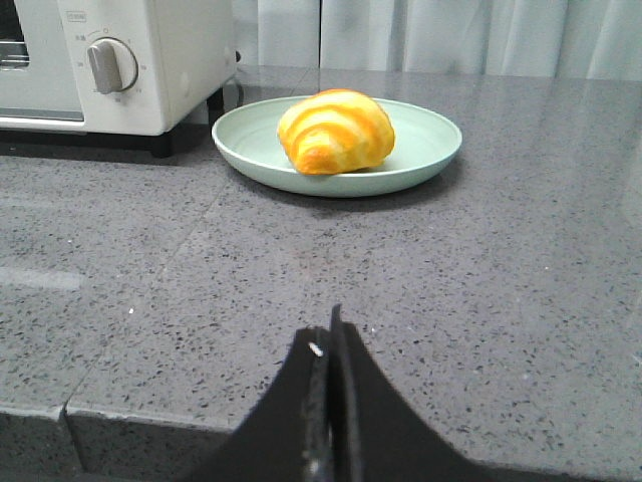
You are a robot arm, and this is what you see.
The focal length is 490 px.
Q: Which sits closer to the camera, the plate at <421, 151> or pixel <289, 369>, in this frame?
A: pixel <289, 369>
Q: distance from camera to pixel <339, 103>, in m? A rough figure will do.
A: 0.33 meters
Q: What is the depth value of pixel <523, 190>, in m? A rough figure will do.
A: 0.36 meters
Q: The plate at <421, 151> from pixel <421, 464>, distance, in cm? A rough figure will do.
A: 36 centimeters
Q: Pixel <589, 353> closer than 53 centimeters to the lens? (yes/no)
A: yes
